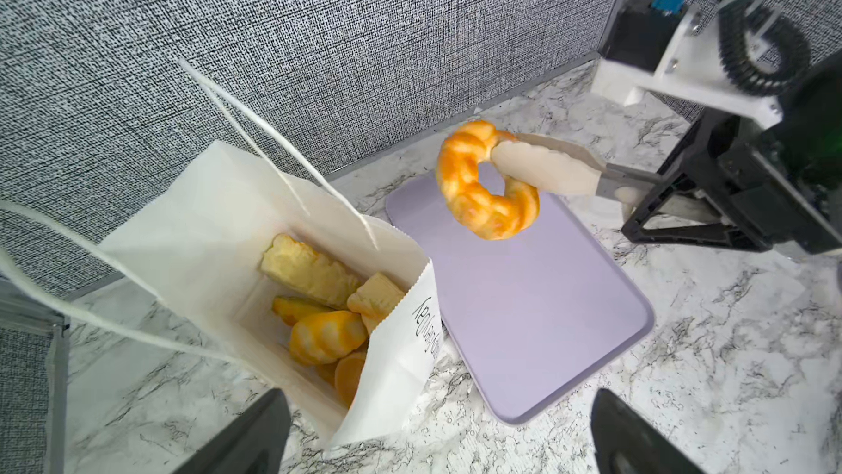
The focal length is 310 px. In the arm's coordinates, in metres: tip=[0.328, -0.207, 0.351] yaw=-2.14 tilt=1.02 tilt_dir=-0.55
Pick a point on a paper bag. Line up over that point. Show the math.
Paper bag: at (189, 248)
Going straight down, the gripper lands at: (440, 427)
Gap right in the image ≈ -0.216 m
Gap up in the image ≈ 0.124 m
Image right, in the arm's axes = (cos(yaw), sin(yaw)) = (cos(-2.14), sin(-2.14)) = (-0.539, -0.842)
Image up, in the arm's axes = (-sin(yaw), cos(yaw)) = (0.842, -0.539)
Move = gap right · image right + gap up · image up = -0.216 · (-0.539, -0.842) + 0.124 · (0.842, -0.539) = (0.221, 0.115) m
New position = tip + move = (0.328, -0.207) + (0.221, 0.115) = (0.549, -0.092) m
Length of the move = √(0.221² + 0.115²) = 0.249 m
Already lined up (within 0.02 m)? 0.249 ≥ 0.02, so no
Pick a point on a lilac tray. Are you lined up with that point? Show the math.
Lilac tray: at (543, 309)
Going straight down, the gripper lands at: (440, 427)
Gap right in the image ≈ 0.152 m
Gap up in the image ≈ 0.134 m
Image right, in the arm's axes = (cos(yaw), sin(yaw)) = (cos(-2.14), sin(-2.14)) = (-0.539, -0.842)
Image up, in the arm's axes = (-sin(yaw), cos(yaw)) = (0.842, -0.539)
Move = gap right · image right + gap up · image up = 0.152 · (-0.539, -0.842) + 0.134 · (0.842, -0.539) = (0.031, -0.200) m
New position = tip + move = (0.328, -0.207) + (0.031, -0.200) = (0.359, -0.407) m
Length of the move = √(0.031² + (-0.200)²) = 0.202 m
Lined up (within 0.02 m)? 0.202 ≥ 0.02, so no
